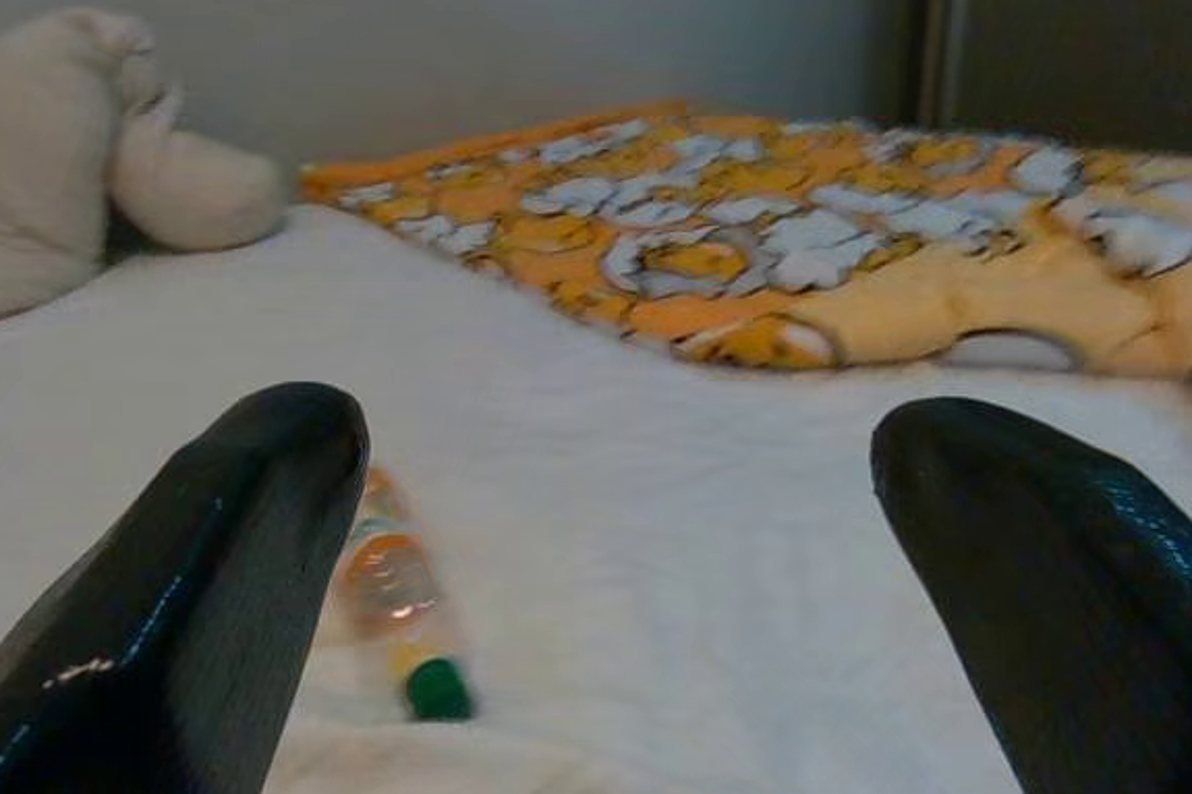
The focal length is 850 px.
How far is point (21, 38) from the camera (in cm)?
95.7
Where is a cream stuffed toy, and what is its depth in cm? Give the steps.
Position in the image: (63, 110)
Opposite edges: (19, 27), (93, 275)
Apparent size = sqrt((93 - 19)**2 + (275 - 27)**2) = 259 px
Real size ~ 28.9 cm
Distance = focal length * real size / apparent size = 850 * 28.9 / 259 = 94.8 cm
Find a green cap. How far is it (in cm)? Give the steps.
Position in the image: (436, 689)
Opposite edges: (422, 663), (448, 720)
Apparent size = sqrt((448 - 422)**2 + (720 - 663)**2) = 63 px
Real size ~ 2.7 cm
Distance = focal length * real size / apparent size = 850 * 2.7 / 63 = 36.4 cm
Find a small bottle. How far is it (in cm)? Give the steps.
Position in the image: (390, 596)
Opposite edges: (349, 621), (436, 587)
Apparent size = sqrt((436 - 349)**2 + (621 - 587)**2) = 93 px
Real size ~ 4.7 cm
Distance = focal length * real size / apparent size = 850 * 4.7 / 93 = 43.0 cm
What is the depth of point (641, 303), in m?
0.771
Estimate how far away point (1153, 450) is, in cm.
52.5
